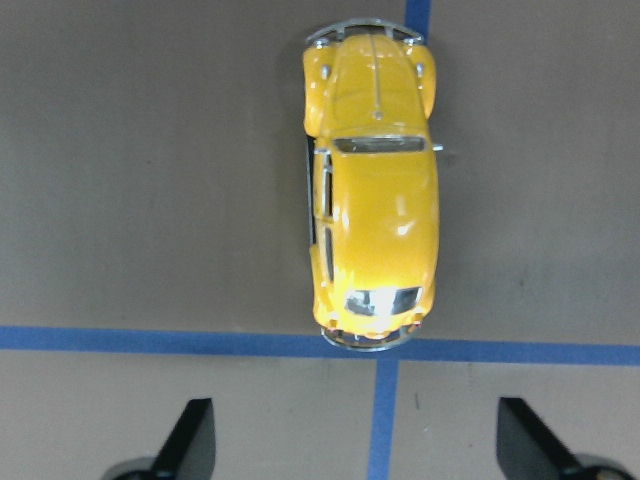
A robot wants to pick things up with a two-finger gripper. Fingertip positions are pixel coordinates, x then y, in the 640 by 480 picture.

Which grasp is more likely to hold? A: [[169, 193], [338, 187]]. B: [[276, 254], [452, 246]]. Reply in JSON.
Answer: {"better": "B", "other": "finger_hits_object"}

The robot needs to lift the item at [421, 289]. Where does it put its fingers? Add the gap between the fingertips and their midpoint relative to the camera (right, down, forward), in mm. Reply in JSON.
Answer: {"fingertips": [[282, 177], [445, 175]], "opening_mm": 62, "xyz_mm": [15, -24, 174]}

